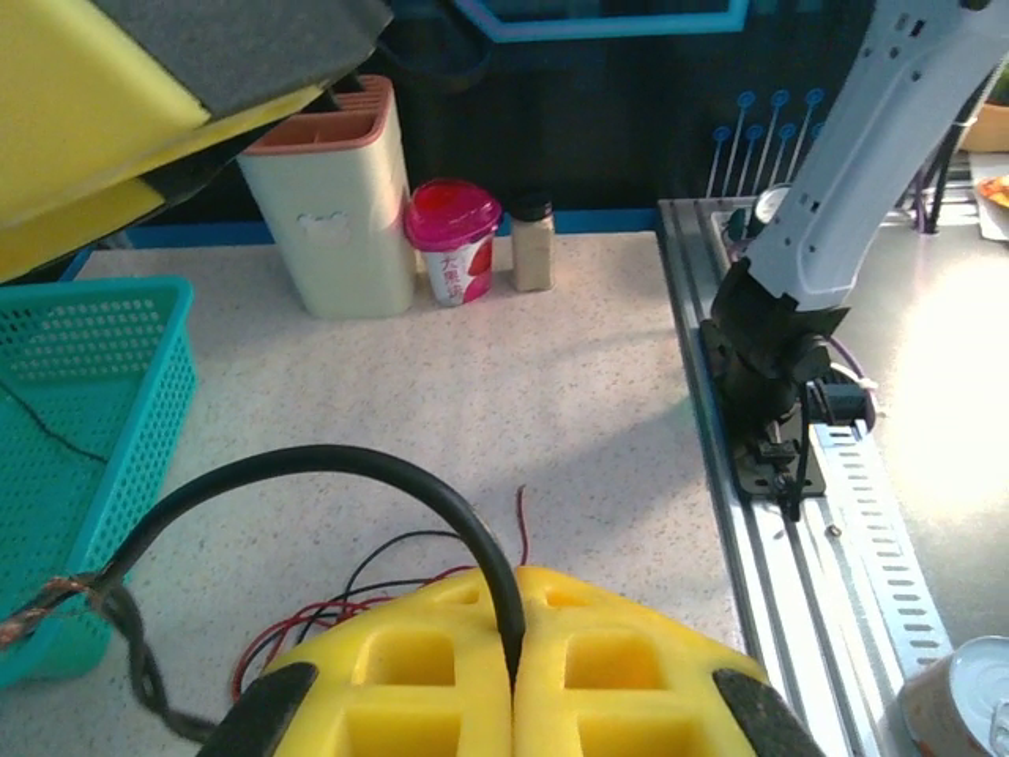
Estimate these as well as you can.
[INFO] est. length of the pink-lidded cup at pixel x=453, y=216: 12.8 centimetres
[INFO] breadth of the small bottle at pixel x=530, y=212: 4.0 centimetres
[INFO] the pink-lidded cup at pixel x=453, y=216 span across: 8.4 centimetres
